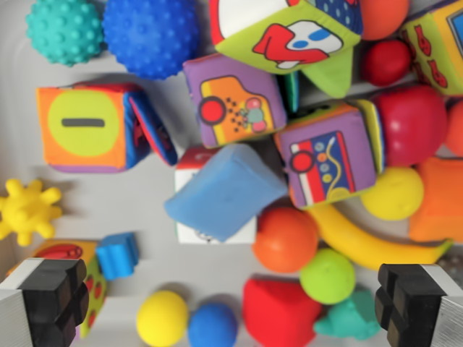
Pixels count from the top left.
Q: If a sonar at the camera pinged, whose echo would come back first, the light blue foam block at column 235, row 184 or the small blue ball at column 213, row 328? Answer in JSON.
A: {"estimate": "the light blue foam block"}
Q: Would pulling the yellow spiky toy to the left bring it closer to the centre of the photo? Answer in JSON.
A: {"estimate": "no"}
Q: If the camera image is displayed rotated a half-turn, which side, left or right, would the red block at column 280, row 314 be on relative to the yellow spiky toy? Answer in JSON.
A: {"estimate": "left"}
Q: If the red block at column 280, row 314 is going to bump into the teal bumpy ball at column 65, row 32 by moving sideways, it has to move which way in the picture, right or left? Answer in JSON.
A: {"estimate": "left"}
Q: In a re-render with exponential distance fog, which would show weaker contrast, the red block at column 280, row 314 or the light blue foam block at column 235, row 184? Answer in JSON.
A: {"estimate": "the red block"}
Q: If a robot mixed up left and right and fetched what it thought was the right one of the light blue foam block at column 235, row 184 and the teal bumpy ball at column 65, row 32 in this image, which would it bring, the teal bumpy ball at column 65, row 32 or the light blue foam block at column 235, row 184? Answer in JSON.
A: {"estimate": "the teal bumpy ball"}
